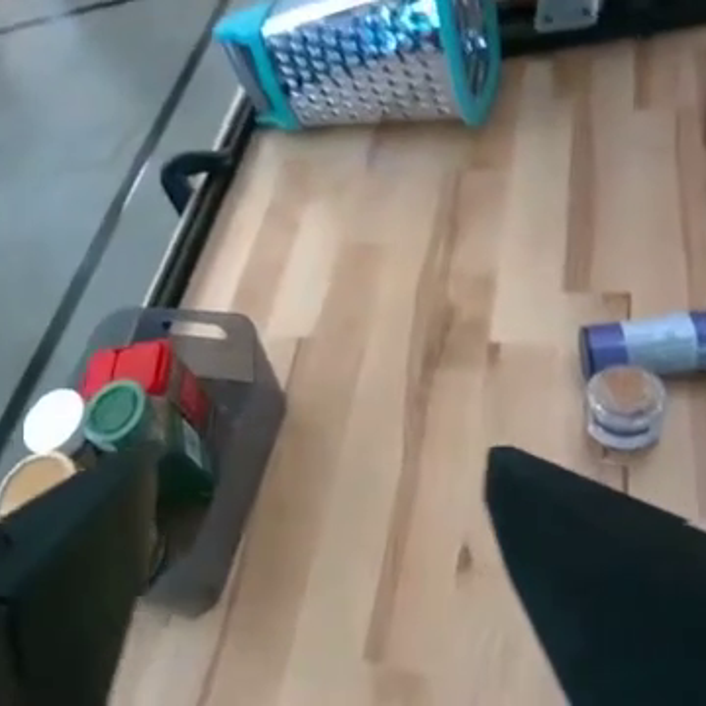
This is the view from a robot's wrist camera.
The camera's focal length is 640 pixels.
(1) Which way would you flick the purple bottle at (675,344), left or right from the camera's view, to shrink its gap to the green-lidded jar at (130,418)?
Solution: left
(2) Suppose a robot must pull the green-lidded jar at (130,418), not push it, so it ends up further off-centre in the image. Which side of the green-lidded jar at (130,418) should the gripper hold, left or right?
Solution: left
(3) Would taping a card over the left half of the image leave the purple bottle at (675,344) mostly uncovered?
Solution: yes
